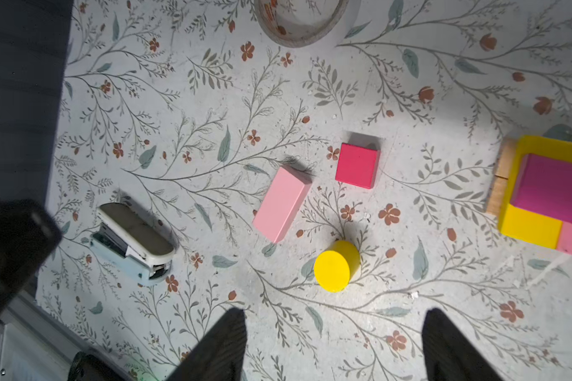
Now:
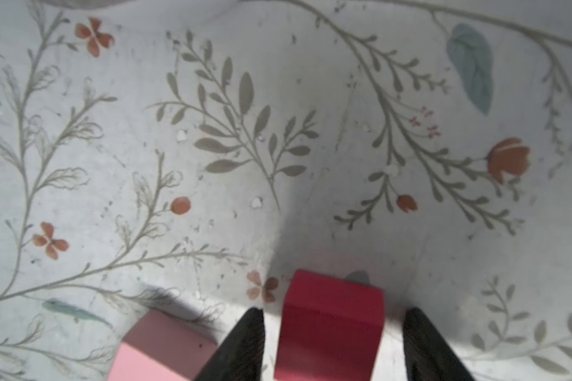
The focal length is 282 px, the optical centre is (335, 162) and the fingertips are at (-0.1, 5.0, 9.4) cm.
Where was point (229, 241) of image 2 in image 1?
[322, 133]
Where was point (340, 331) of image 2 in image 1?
[360, 163]
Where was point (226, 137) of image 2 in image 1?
[326, 92]
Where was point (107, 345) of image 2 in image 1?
[265, 185]
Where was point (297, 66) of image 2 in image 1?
[352, 66]
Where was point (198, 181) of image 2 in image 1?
[313, 109]
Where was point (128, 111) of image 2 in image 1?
[292, 85]
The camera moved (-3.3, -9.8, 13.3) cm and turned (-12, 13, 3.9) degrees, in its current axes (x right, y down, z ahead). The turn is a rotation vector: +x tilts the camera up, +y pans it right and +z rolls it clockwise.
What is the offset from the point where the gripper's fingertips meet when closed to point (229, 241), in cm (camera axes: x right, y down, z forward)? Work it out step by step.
In image 1: (322, 133)
Lens distortion: small
Corrected for the turn = (322, 133) rotated by (12, -13, -3.9) degrees = (249, 72)
Parallax in y = 72 − 241 = -169 px
Pixels from centre = 72 − 162 = -90 px
Depth = (focal length × move down − pixels from centre × move ahead) ÷ parallax = (282 × (-9.8) − (-90) × 13.3) ÷ (-169) = (-2763.6 − (-1197)) ÷ (-169) = -1566.6 ÷ (-169) = 9.3 cm
Right of the camera ≈ -3.5 cm
Down from the camera ≈ 2.4 cm
From the fingertips = (right, down, depth) − fingertips = (-3.5, 2.4, 9.3) − (-0.1, 5.0, 9.4) = (-3.4, -2.6, -0.1) cm
If I closed now, would that point be between the fingertips? no
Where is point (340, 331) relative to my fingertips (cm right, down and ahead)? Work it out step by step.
In image 1: (360, 163)
Lens distortion: small
Corrected for the turn = (360, 163) rotated by (12, -13, -3.9) degrees = (293, 103)
Parallax in y = 103 − 331 = -228 px
Pixels from centre = 103 − 162 = -59 px
Depth = (focal length × move down − pixels from centre × move ahead) ÷ parallax = (282 × (-9.8) − (-59) × 13.3) ÷ (-228) = (-2763.6 − (-784.7)) ÷ (-228) = -1978.9 ÷ (-228) = 8.7 cm
Right of the camera ≈ 0.2 cm
Down from the camera ≈ 4.9 cm
From the fingertips = (right, down, depth) − fingertips = (0.2, 4.9, 8.7) − (-0.1, 5.0, 9.4) = (0.3, -0.1, -0.7) cm
If I closed now, would that point be between the fingertips? yes
